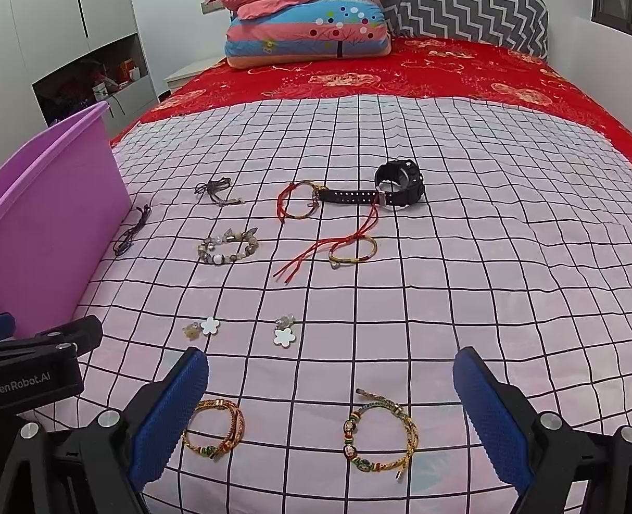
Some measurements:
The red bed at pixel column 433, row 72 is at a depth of 0.913 metres.
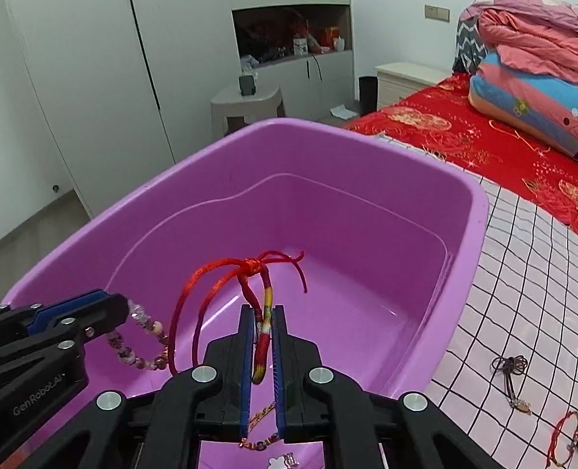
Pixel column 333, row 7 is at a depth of 1.758 metres.
